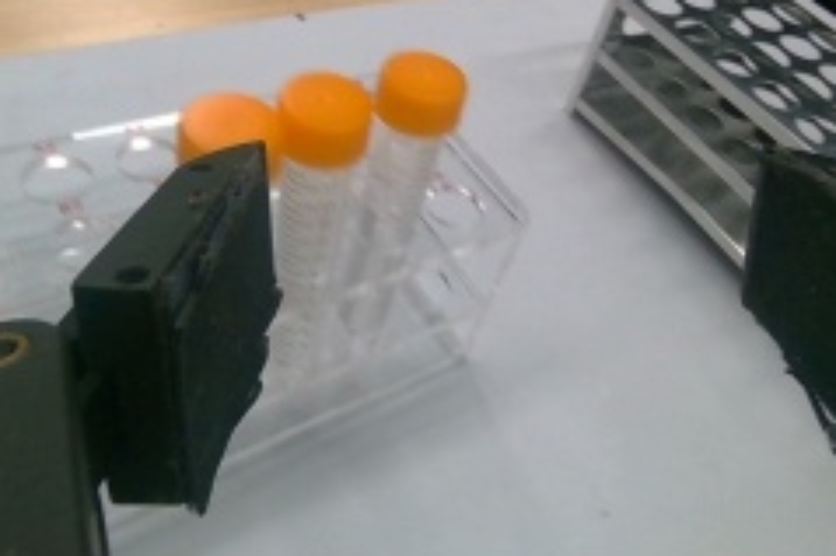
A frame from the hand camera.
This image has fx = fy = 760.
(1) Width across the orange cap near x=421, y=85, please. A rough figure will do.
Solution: 2 cm
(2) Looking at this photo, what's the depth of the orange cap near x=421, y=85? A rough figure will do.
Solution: 17 cm
